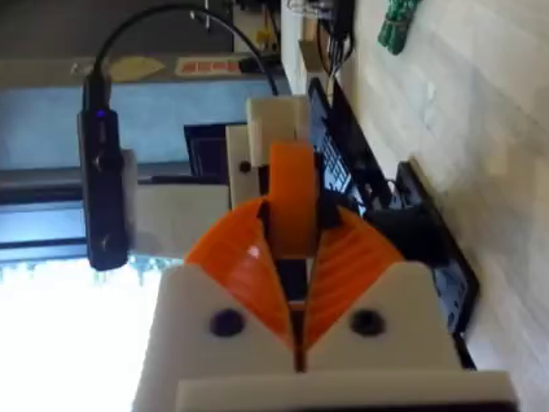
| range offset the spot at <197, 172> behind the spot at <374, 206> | 1.81 metres |
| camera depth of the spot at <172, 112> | 3.75 metres |
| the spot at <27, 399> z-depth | 2.76 metres |
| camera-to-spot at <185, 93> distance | 3.72 metres |
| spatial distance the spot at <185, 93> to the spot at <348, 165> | 3.18 metres |
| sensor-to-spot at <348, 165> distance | 0.76 metres |
